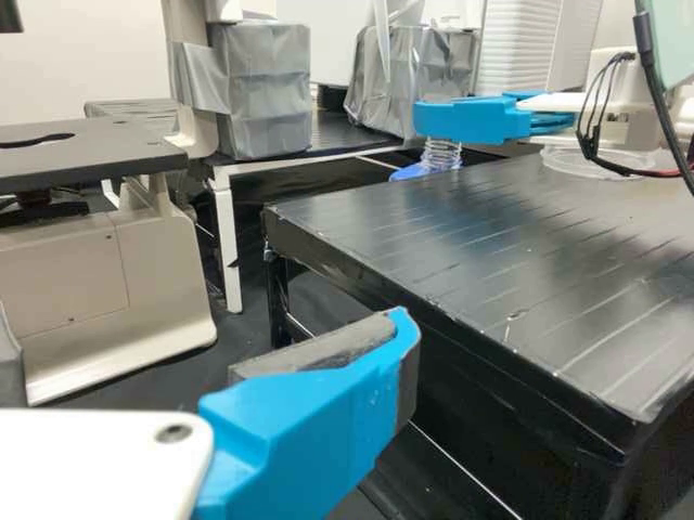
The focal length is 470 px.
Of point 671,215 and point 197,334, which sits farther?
point 197,334

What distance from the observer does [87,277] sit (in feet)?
1.211

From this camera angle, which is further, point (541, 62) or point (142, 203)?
point (541, 62)

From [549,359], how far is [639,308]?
64 mm

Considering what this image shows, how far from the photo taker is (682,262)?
24.9 cm

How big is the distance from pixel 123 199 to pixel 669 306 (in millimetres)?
419

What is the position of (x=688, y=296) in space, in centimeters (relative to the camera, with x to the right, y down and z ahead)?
(15.4, 1.6, 21.6)

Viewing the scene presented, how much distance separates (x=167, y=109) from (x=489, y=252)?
0.627m

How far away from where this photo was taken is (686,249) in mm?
263

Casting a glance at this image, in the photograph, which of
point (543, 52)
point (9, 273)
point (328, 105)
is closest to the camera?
point (9, 273)

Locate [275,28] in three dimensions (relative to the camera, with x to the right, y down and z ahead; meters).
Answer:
(-0.059, -0.195, 0.400)

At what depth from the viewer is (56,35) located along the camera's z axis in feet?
2.631

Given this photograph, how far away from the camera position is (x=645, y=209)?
325mm

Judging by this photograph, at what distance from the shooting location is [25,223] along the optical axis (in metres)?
0.363

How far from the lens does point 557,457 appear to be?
0.574ft

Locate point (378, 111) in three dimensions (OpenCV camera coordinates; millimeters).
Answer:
(36, -170, 539)

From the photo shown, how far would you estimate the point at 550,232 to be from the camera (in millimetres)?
284

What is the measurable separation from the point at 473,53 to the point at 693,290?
0.374 metres

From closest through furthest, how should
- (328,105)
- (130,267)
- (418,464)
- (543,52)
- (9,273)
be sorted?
(418,464)
(9,273)
(130,267)
(543,52)
(328,105)

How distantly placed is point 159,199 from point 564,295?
306 millimetres

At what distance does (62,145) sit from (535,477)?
14.93 inches

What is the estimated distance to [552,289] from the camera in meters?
0.220

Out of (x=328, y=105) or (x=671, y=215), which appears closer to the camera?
(x=671, y=215)
